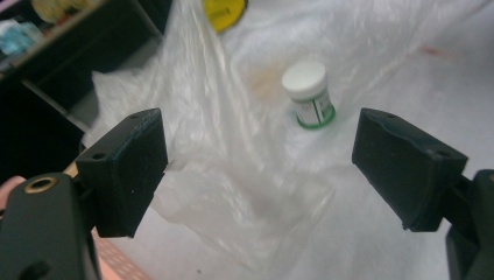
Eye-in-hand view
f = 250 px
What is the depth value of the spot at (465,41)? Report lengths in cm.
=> I'd estimate 24.6 centimetres.
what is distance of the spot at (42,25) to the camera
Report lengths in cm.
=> Maybe 109.5 centimetres.
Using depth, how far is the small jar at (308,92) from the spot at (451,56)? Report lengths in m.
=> approx 0.150 metres
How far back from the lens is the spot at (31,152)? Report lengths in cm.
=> The spot at (31,152) sits about 141.2 centimetres away.
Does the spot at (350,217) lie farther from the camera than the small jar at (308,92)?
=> No.
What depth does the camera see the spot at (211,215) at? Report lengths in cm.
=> Maybe 23.0 centimetres.
